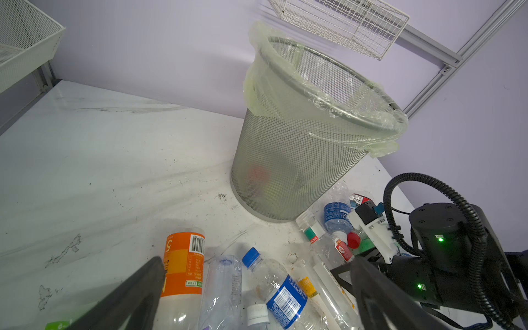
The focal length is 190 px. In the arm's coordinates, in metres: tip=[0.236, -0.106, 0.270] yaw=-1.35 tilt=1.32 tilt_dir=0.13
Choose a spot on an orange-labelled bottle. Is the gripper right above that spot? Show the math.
Orange-labelled bottle: pixel (182, 266)
Spot straight below the gripper: below the picture
Gap right in the picture ≈ -0.041 m
Gap up in the picture ≈ 0.064 m
Picture right, in the arm's axes = (cos(yaw), sin(yaw)) = (cos(-1.35), sin(-1.35)) = (0.219, -0.976)
Picture up, in the arm's axes = (-sin(yaw), cos(yaw)) = (0.976, 0.219)
Move = gap right × picture right + gap up × picture up = -0.041 × (0.219, -0.976) + 0.064 × (0.976, 0.219) = (0.053, 0.054) m
Target = tip + move = (0.236, -0.106) + (0.053, 0.054) = (0.289, -0.052) m
Distance to move = √(0.053² + 0.054²) = 0.076 m
Lined up (within 0.02 m)? 0.076 ≥ 0.02, so no
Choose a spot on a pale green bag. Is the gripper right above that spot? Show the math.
Pale green bag: pixel (300, 160)
Spot straight below the gripper: below the picture
Gap right in the picture ≈ 0.093 m
Gap up in the picture ≈ 0.184 m
Picture right, in the arm's axes = (cos(yaw), sin(yaw)) = (cos(-1.35), sin(-1.35)) = (0.219, -0.976)
Picture up, in the arm's axes = (-sin(yaw), cos(yaw)) = (0.976, 0.219)
Move = gap right × picture right + gap up × picture up = 0.093 × (0.219, -0.976) + 0.184 × (0.976, 0.219) = (0.200, -0.050) m
Target = tip + move = (0.236, -0.106) + (0.200, -0.050) = (0.436, -0.156) m
Distance to move = √(0.200² + (-0.050)²) = 0.206 m
Lined up (within 0.02 m)? 0.206 ≥ 0.02, so no
